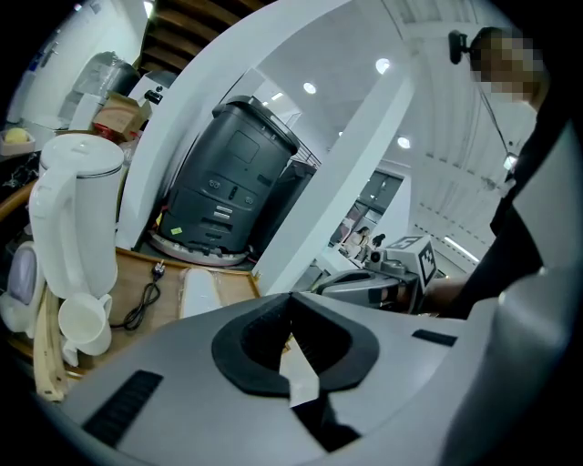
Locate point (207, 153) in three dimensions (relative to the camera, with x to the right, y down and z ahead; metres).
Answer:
(-0.420, -0.386, 0.585)

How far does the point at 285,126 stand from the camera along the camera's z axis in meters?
0.658

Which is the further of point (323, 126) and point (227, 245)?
point (323, 126)

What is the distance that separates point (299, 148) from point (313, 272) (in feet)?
3.991

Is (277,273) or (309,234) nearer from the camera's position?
(309,234)

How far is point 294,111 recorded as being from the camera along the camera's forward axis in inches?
171.41

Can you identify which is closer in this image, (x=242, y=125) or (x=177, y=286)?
(x=177, y=286)

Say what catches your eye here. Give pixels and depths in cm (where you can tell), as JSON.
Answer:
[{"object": "large dark grey box-shaped machine", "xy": [228, 181], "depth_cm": 69.5}, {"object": "small white cup", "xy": [84, 323]}]

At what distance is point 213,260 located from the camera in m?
0.824

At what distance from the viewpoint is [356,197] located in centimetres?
79.7

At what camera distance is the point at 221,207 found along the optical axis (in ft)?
2.444

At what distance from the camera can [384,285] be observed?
137 mm

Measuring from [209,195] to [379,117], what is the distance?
43.89 inches

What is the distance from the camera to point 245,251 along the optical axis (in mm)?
1136

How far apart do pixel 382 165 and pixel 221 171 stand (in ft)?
21.455

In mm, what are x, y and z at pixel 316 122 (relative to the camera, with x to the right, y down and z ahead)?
(1088, -4372, 4735)

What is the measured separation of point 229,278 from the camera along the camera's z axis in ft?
1.358

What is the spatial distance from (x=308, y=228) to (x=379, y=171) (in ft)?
21.295
